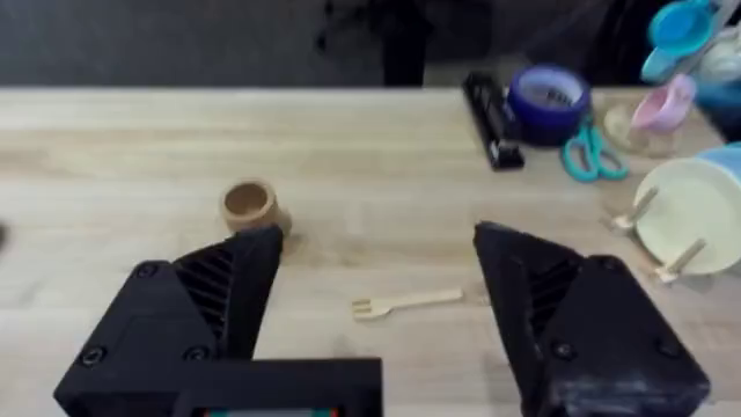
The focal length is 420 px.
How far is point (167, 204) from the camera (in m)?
0.506
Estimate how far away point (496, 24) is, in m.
2.442
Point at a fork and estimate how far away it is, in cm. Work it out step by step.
Pixel: (372, 308)
Edge pixels: (352, 310), (464, 297)
Size in the image = sqrt((464 - 352)**2 + (310 - 297)**2) = 113 px
Physical size ~ 11.4 cm
Depth = focal length * physical size / size in the image = 420 * 11.4 / 113 = 42.4 cm
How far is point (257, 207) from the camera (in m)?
0.464
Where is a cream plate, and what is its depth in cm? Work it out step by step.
Pixel: (692, 212)
Edge pixels: (687, 159), (687, 272)
Size in the image = 272 - 159 = 113 px
Physical size ~ 11.2 cm
Depth = focal length * physical size / size in the image = 420 * 11.2 / 113 = 41.6 cm
